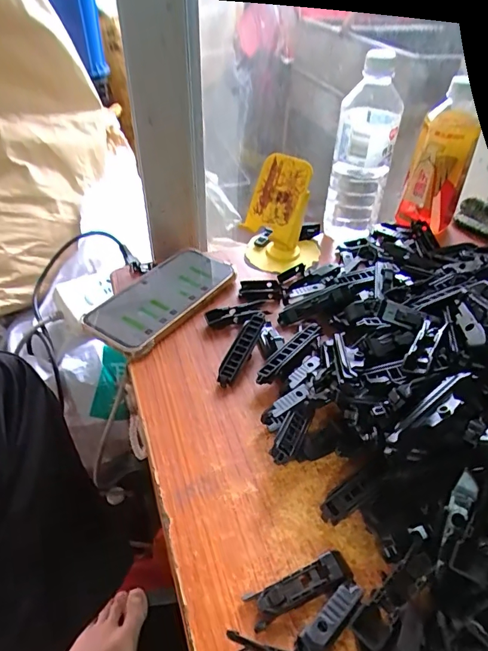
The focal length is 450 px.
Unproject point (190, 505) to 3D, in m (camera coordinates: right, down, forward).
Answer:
(-0.037, 0.126, 0.314)

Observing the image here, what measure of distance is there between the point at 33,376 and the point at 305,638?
0.989 feet

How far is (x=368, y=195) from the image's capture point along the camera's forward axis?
0.541 metres

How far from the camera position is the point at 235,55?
1.648ft

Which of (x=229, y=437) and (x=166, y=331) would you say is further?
(x=166, y=331)

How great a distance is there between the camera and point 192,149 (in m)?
0.516

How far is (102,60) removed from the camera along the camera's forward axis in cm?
170.7

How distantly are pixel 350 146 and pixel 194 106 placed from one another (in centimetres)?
18.4

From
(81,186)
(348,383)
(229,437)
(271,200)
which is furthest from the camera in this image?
(81,186)

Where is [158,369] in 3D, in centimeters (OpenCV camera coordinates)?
(-7.9, 4.1, 41.6)

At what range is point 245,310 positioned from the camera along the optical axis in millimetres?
465

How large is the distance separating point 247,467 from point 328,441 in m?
0.065

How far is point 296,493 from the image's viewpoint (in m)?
0.324

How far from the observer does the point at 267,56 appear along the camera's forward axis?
0.529m

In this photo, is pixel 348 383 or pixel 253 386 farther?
pixel 253 386

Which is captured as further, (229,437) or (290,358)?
(290,358)

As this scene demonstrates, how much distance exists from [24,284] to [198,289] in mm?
304

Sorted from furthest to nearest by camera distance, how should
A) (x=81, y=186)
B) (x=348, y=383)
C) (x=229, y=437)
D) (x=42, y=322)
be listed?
(x=81, y=186)
(x=42, y=322)
(x=229, y=437)
(x=348, y=383)

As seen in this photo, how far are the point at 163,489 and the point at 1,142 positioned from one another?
555mm

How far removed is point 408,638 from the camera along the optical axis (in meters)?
0.234

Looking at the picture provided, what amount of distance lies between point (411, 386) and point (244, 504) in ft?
0.464

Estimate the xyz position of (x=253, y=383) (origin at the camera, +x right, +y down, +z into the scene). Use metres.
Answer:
(0.008, 0.053, 0.409)

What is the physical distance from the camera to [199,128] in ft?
1.770
